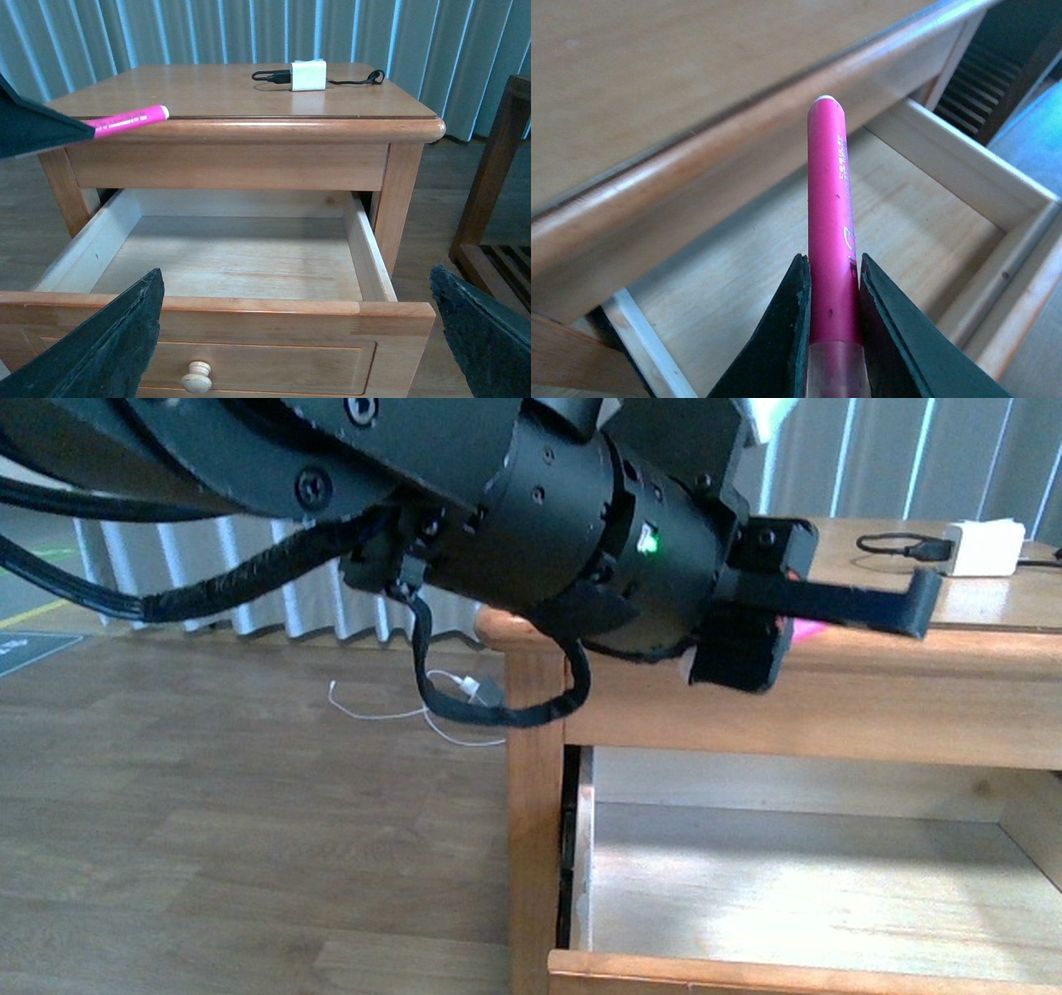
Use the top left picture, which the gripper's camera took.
Prompt: Which one is less deep in the scene, pixel (514,359) or the drawer at pixel (83,249)?
Response: pixel (514,359)

Prompt: Please estimate how far pixel (165,336) lies from the knob at pixel (197,377). Give it in millimetres. Roughly is fine. Digits only.
Response: 43

Prompt: What distance is there between the white charger at pixel (308,74) and the drawer at pixel (83,249) (millimetres)? Roughly is fine. Digits only.
Response: 366

Prompt: Is it the white charger at pixel (308,74) or the knob at pixel (197,377) that's farther from the camera?
Response: white charger

Prompt: What's the range from the camera to pixel (192,243) (millimetres)? Roughly is fine. Digits only.
Response: 494

Prompt: Pixel (420,50) is how far from pixel (371,99) (millimetres)? Roughly is fine. Digits only.
Response: 1276

Prompt: how about pixel (449,71), is it farther than 700mm from the camera
Response: Yes

Prompt: Give me the range from the camera to pixel (420,50). Give it in millimetres. Roughly is fine. Digits only.
Response: 1432

